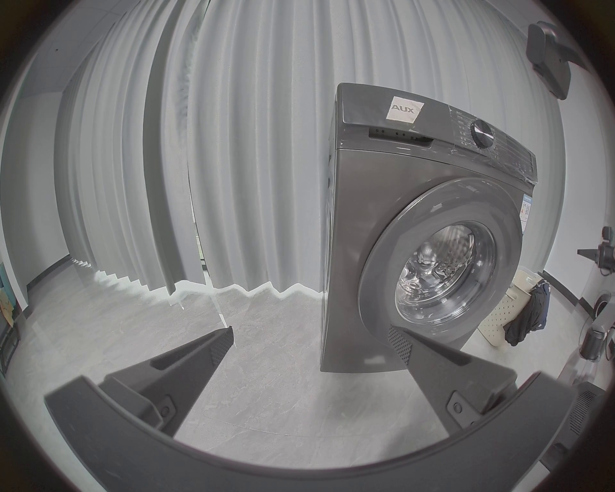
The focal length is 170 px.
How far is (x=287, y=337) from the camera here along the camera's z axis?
70.2 cm

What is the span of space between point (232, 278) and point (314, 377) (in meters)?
0.74

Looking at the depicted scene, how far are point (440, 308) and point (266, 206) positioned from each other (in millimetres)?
827

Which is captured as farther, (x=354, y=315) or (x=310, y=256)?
(x=310, y=256)

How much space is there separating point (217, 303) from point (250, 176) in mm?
737

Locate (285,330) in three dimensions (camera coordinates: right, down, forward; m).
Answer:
(-0.102, 0.405, 0.741)

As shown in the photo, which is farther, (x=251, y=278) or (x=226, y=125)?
(x=251, y=278)

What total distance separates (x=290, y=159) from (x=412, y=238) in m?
0.66

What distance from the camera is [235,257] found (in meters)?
0.92

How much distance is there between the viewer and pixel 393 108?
208 millimetres

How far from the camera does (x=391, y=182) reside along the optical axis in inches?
10.42

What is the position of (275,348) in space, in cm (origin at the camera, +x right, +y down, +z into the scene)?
(-13.7, 44.8, 65.0)

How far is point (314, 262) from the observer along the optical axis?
880mm

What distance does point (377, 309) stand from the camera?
34.9 cm

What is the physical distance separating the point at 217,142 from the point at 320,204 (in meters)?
0.61

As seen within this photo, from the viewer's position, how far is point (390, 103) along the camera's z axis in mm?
207

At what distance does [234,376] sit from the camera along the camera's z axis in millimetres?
511

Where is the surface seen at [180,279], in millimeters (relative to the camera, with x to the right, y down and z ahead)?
(-841, 228, 936)

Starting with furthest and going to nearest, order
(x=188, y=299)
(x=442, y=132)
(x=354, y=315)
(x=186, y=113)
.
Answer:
(x=188, y=299)
(x=186, y=113)
(x=354, y=315)
(x=442, y=132)

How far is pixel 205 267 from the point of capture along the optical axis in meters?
0.96

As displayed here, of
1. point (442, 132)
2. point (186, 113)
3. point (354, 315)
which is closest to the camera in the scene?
point (442, 132)

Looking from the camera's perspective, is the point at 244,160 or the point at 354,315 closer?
the point at 354,315

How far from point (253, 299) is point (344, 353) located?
2.079 ft
